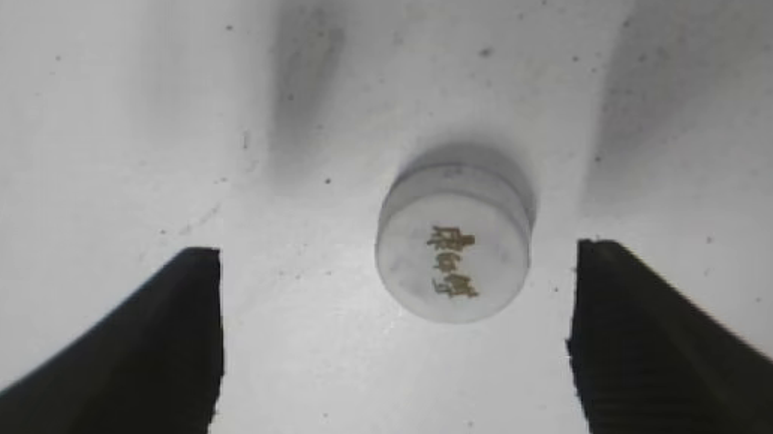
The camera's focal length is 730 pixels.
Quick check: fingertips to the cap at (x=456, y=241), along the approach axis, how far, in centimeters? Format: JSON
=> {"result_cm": 1.4}
